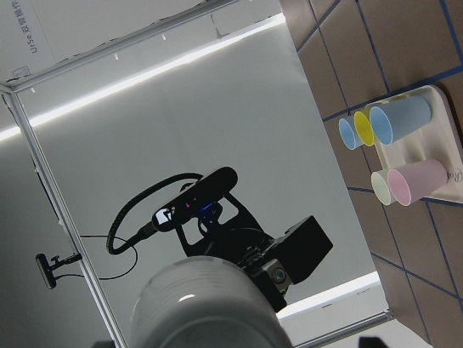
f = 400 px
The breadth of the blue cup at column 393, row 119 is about 0.063 m.
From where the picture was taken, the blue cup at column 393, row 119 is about 0.706 m away.
